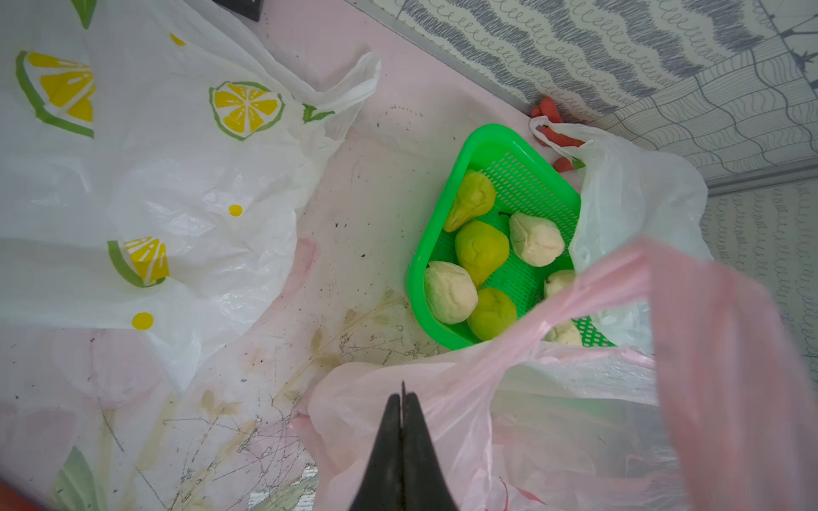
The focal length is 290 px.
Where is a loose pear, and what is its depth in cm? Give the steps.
Location: (479, 256)
Edges: (459, 229), (498, 269)
Span in the image = √((498 − 459)² + (269 − 229)²) = 56 px
True span ≈ 7.0 cm
Depth = focal length × true span ÷ span in the image = 290 × 7.0 ÷ 56 = 36.2 cm
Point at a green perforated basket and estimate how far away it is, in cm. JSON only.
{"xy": [522, 186], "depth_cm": 42.1}
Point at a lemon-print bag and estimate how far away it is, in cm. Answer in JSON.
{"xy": [177, 176], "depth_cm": 24.4}
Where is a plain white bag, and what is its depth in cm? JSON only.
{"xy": [637, 199], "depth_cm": 42.8}
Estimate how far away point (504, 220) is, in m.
0.474
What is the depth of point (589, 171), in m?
0.407
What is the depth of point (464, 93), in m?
0.464
